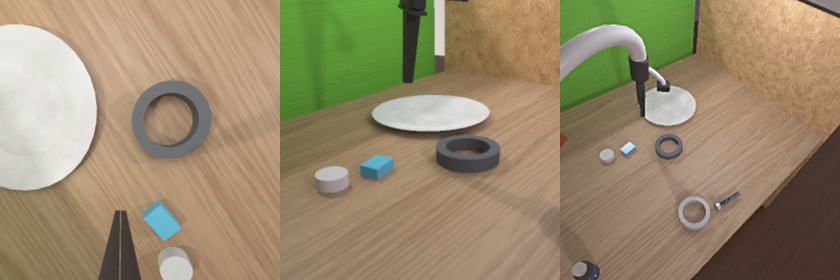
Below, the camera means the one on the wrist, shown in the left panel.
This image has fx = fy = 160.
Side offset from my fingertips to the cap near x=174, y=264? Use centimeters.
Right 8.3 centimeters.
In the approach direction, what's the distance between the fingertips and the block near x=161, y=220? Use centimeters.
11.1 centimeters.
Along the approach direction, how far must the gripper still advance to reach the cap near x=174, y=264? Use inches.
4.4 inches.
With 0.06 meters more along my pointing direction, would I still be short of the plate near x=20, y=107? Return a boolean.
True
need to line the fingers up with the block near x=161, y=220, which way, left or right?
Right.
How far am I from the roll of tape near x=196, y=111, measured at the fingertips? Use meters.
0.175 meters.
